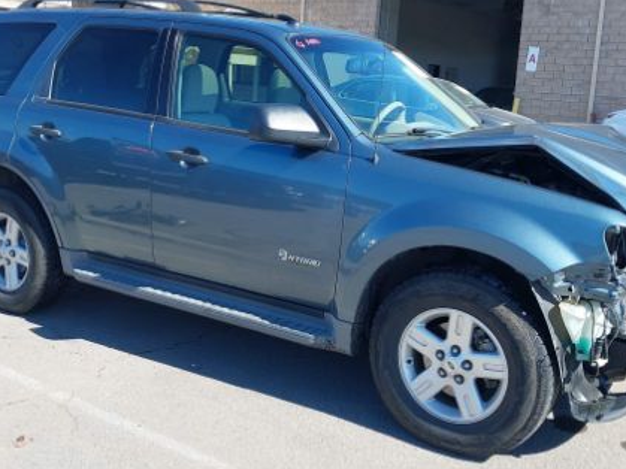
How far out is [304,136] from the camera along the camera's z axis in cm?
363

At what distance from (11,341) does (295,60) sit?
2434 millimetres

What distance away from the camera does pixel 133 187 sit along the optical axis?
4271 mm

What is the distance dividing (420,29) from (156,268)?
22.6 meters

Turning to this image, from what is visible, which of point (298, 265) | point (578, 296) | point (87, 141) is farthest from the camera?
point (87, 141)

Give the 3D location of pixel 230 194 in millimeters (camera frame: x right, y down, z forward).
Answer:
(-433, -210, 3910)

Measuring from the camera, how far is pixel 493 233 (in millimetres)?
3224

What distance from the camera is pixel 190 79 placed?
4238 millimetres

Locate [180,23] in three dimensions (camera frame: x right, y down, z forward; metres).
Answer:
(-0.78, -1.24, 4.33)

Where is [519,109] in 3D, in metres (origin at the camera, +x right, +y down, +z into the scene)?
(4.85, -2.94, 17.29)

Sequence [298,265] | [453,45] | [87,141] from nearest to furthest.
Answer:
[298,265] < [87,141] < [453,45]

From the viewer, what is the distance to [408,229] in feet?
11.1

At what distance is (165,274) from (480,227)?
195cm

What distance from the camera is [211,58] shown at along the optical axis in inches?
166

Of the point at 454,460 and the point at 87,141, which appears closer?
the point at 454,460

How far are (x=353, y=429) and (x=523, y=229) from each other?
1.30 metres

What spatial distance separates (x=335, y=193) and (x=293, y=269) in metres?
0.47

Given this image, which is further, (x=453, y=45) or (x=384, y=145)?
(x=453, y=45)

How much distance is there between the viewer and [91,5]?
5.18 m

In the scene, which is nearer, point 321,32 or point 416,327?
point 416,327

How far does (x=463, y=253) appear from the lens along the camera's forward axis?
3.45 metres

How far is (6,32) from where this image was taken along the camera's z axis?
5150 millimetres

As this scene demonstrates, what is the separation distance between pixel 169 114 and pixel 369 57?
1.26m
